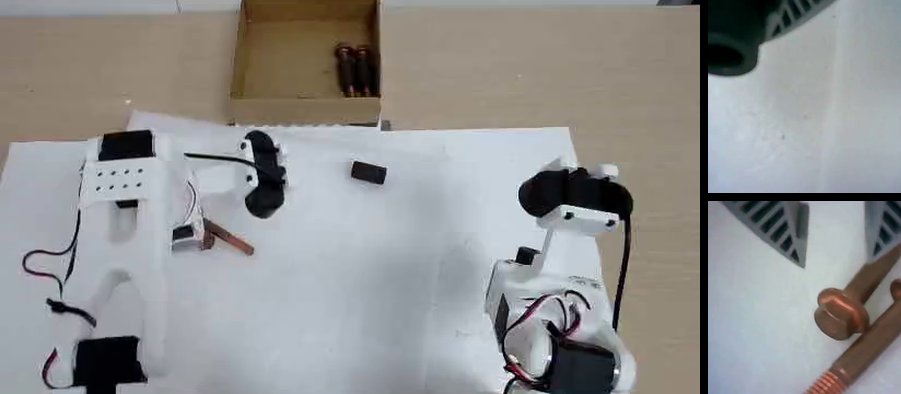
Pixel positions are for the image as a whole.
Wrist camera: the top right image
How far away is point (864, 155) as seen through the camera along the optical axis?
0.211 m

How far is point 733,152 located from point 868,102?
0.182 metres

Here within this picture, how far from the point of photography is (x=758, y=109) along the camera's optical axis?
0.242 m

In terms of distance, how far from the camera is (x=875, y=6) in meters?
0.252

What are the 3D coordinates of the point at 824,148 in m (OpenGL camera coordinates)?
(0.024, -0.063, -0.221)

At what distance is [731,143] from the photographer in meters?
0.237

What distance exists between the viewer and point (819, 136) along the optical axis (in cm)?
22.4

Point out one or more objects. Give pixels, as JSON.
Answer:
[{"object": "held sleeve", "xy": [720, 48]}]

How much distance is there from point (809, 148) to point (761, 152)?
0.060 metres

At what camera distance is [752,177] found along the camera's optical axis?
0.736 feet

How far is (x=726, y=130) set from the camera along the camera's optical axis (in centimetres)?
24.2

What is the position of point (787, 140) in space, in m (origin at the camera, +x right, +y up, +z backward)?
(-0.022, -0.055, -0.229)

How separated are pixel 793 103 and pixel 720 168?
0.395 ft

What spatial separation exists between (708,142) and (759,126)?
0.225 feet

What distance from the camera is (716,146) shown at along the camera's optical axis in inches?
9.38
